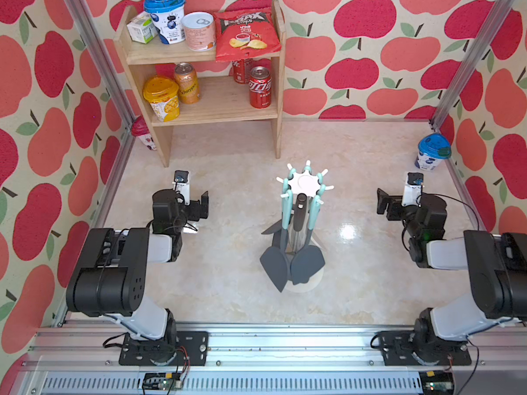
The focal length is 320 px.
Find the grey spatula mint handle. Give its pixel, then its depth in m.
(311, 260), 0.774 m
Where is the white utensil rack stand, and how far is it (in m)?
(302, 197), 0.546 m
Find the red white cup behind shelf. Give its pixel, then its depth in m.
(139, 129), 1.070 m
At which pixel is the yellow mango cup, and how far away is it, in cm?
(164, 104), 88.0 cm
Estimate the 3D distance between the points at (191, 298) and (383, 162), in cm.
74.6
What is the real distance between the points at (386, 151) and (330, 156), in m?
0.203
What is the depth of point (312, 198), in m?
0.557
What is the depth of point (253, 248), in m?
0.920
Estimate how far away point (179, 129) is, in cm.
122.0
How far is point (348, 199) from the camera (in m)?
1.011
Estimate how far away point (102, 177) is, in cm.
108.6
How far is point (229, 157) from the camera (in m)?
1.125
